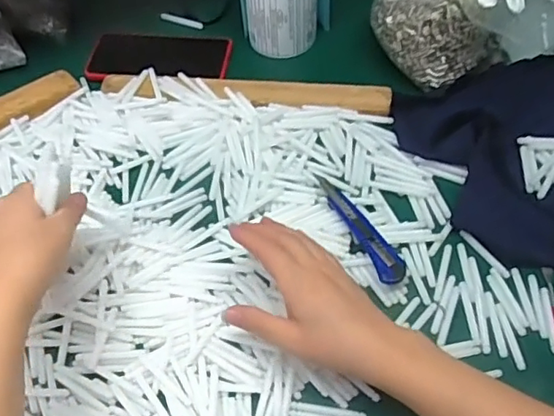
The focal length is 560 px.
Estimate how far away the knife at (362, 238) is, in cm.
51.1
